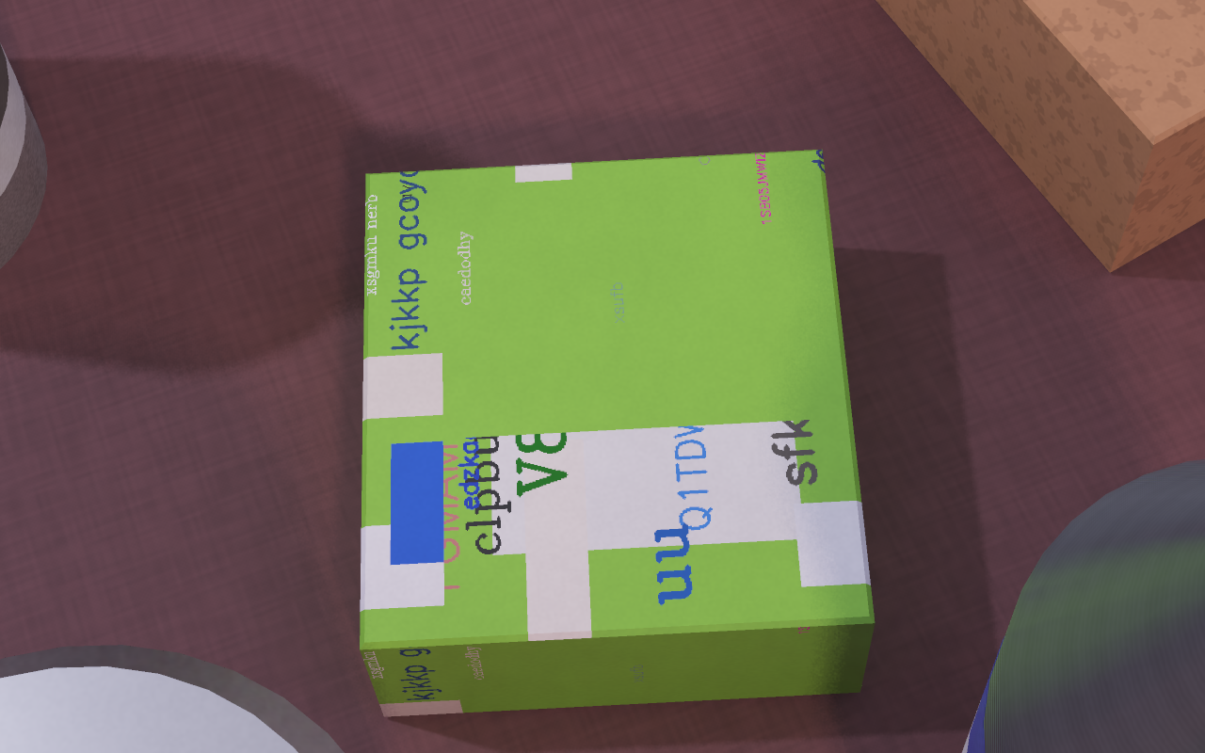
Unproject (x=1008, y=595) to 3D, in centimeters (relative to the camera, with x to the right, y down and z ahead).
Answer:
(6.6, 3.5, 34.5)

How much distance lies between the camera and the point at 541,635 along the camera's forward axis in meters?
0.312

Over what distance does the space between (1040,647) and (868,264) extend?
0.159m

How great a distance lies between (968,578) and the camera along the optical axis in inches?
13.65

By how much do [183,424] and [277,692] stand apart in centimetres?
5.2

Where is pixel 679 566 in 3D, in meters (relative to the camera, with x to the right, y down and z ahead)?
(0.011, 0.028, 0.316)

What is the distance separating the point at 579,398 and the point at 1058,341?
0.091 metres

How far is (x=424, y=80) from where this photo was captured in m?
0.398

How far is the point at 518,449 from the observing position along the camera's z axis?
0.326m

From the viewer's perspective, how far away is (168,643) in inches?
13.61

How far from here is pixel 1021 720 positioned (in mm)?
224

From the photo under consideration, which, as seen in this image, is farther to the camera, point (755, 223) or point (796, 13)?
point (796, 13)

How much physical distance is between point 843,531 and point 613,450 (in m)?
0.037

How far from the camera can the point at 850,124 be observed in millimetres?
390

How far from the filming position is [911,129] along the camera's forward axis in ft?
1.277

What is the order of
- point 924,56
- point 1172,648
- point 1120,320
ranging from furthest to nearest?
point 924,56, point 1120,320, point 1172,648

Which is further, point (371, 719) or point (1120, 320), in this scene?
point (1120, 320)
